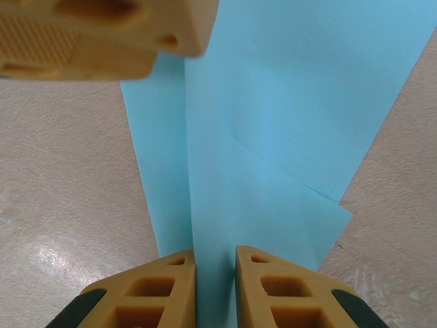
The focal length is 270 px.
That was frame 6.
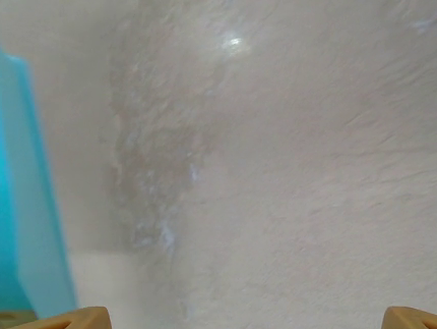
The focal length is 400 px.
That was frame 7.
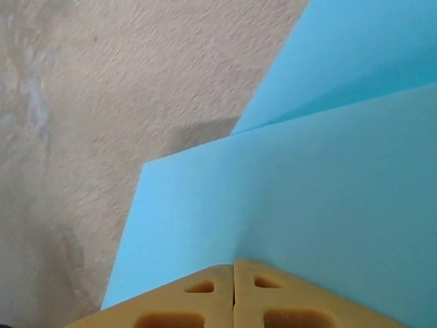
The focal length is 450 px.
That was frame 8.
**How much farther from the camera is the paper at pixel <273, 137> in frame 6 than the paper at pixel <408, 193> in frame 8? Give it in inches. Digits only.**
1.6

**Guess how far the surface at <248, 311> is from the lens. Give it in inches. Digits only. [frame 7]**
7.9

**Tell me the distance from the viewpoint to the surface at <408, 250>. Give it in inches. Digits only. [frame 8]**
2.6

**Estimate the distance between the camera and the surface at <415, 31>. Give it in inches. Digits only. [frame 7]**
6.3

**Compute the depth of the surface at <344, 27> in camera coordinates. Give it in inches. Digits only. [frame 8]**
2.8

